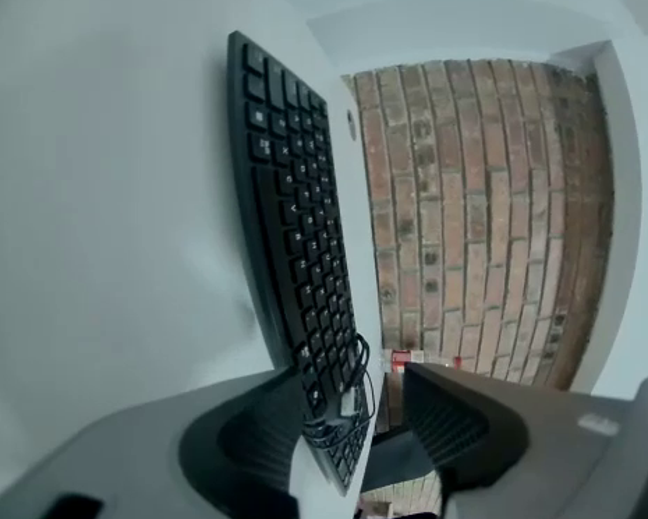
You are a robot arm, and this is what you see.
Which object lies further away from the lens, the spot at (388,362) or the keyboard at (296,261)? spot at (388,362)
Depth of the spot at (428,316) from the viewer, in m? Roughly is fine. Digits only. 0.51
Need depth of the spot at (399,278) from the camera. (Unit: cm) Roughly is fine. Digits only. 51
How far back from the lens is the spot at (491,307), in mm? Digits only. 438
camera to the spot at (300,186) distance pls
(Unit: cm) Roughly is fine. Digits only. 14
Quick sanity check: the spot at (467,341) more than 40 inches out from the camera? no
